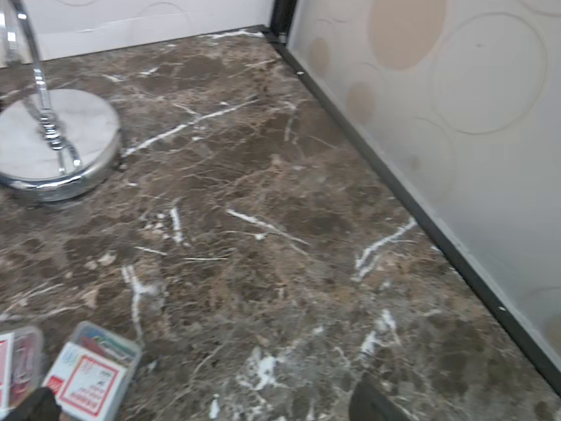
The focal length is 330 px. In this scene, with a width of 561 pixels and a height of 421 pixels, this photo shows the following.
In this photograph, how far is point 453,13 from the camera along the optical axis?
0.39m

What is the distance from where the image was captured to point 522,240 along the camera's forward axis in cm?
38.8

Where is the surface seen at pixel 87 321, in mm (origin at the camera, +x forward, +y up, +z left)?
(238, -85, 156)

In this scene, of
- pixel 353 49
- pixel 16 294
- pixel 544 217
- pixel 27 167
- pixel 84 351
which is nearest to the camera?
pixel 84 351

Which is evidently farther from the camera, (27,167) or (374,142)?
(374,142)

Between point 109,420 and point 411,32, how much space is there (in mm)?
471

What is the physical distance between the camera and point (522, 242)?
0.39 meters

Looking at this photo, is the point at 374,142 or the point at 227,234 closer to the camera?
the point at 227,234

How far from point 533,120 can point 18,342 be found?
1.511 feet

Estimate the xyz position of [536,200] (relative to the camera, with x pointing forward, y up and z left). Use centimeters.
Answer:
(37.0, 0.8, -22.8)

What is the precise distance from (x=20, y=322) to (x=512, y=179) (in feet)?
1.53

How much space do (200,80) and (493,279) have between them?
410 mm

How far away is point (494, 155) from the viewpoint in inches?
15.31

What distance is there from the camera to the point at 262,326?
27.7 cm

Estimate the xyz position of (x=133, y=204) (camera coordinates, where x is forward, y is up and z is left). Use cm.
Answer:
(30.9, 0.6, 14.9)

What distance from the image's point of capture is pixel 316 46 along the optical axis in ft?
1.84

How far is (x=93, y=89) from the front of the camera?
1.267ft

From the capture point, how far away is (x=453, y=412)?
0.924 feet

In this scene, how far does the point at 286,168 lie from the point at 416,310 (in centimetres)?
17.9

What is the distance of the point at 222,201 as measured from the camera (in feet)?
1.10

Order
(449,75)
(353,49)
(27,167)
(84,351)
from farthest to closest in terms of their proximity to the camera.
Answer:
1. (353,49)
2. (449,75)
3. (27,167)
4. (84,351)

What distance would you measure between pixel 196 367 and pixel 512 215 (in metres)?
0.34
